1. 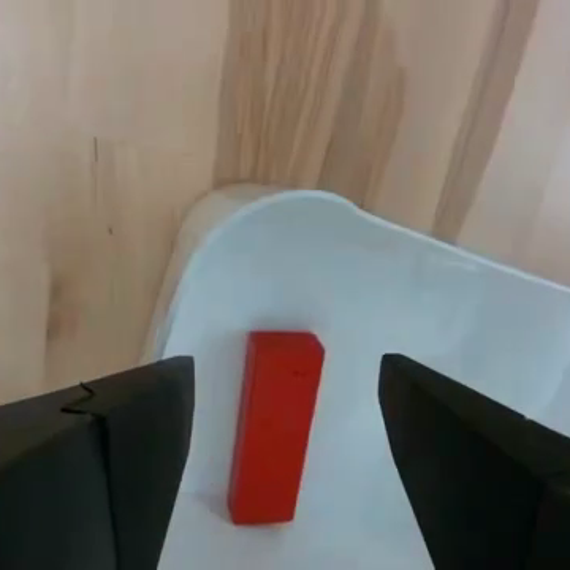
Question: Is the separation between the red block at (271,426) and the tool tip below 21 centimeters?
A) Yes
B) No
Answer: A

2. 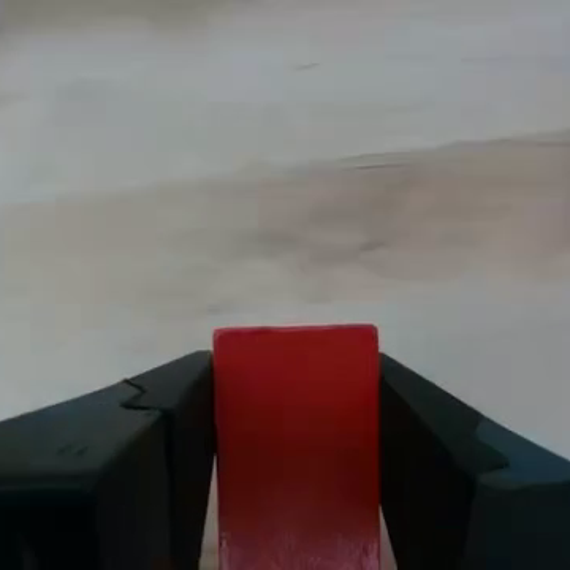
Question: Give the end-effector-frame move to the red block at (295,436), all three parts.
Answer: right 0.0 centimeters, down 0.0 centimeters, back 1.9 centimeters

